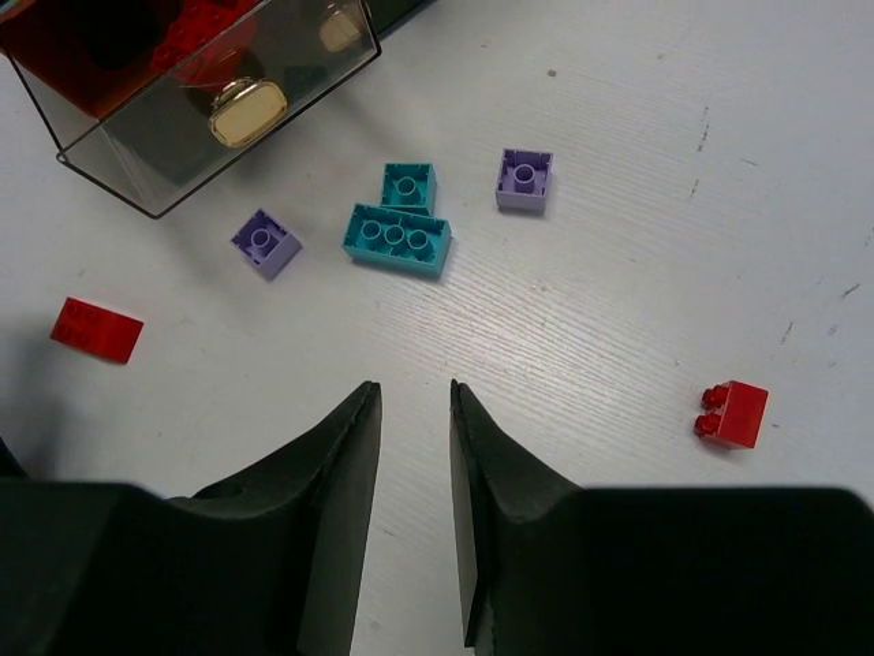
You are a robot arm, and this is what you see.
In this image, the farther of the red two-by-four studded plastic brick at (104,334) and the teal plastic brick at (407,242) from the gripper's fingertips is the red two-by-four studded plastic brick.
In image coordinates, the gripper lies on the following side of the lavender plastic brick at (265,242): right.
